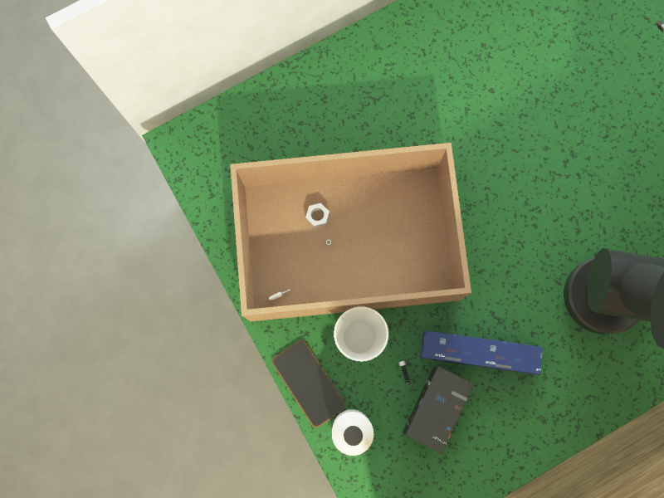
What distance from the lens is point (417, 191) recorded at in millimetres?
1315

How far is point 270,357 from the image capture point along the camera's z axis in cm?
126.5

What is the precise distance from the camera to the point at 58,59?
6.644 ft

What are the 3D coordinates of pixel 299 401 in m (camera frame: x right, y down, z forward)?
(-0.058, 0.268, 1.243)

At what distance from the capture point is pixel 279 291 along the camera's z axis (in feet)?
4.210

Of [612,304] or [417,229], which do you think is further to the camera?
[417,229]

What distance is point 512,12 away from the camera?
54.35 inches

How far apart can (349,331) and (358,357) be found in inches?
3.26

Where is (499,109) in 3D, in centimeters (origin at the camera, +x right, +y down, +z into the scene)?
(31.9, -26.5, 134.5)

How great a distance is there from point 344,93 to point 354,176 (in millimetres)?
167

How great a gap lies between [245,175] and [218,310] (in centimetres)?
72.3

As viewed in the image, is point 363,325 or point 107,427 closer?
point 363,325

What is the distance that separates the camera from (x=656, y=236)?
1297 millimetres

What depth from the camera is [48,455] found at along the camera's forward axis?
1.827 metres

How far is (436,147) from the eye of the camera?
1208 mm

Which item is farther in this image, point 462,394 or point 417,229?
point 417,229

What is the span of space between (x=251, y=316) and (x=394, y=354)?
270mm
